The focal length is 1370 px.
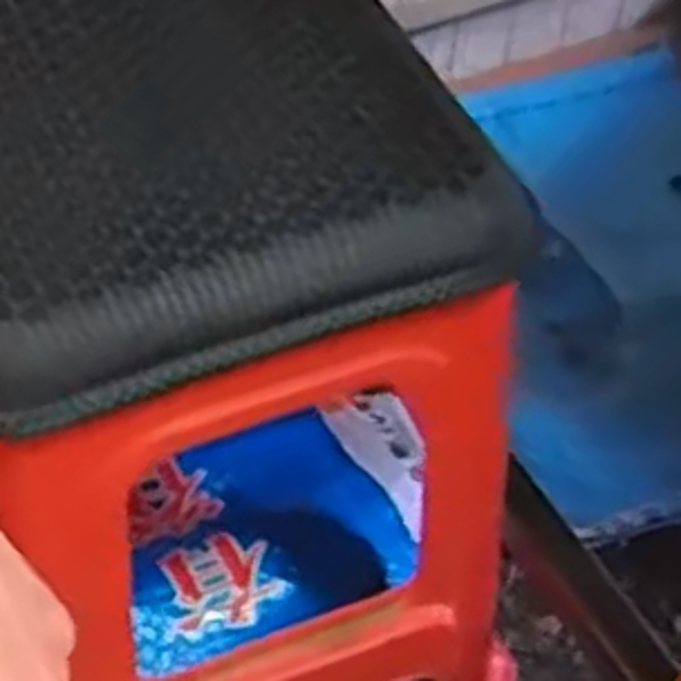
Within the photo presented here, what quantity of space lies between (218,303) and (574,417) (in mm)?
691

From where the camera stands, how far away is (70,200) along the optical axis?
2.179 ft

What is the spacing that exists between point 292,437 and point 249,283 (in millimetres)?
580

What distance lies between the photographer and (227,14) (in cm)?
76.8

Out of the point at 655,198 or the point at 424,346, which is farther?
the point at 655,198

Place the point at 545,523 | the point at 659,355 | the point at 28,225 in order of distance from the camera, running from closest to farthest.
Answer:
the point at 28,225 → the point at 545,523 → the point at 659,355

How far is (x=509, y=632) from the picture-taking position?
3.621 ft

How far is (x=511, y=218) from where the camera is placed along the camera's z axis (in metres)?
0.697

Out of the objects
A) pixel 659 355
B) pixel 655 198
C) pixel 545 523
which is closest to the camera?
pixel 545 523

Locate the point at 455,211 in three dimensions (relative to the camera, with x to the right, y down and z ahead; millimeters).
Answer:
(57, -63, 679)

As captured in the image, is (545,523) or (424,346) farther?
(545,523)

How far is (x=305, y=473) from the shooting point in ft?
3.840

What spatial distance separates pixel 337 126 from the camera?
0.707 metres

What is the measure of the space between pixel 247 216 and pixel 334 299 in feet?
0.193

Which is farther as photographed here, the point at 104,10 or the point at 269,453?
the point at 269,453

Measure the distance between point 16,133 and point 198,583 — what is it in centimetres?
47.2

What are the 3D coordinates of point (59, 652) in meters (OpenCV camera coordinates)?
(-0.085, 0.094, 0.411)

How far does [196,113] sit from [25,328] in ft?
0.522

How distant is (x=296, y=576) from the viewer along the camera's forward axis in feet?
3.473

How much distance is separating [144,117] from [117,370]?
150 mm

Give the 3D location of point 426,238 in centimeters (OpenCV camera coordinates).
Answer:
(4.2, -4.9, 66.6)

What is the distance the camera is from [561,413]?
4.191 ft

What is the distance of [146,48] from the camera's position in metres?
0.743
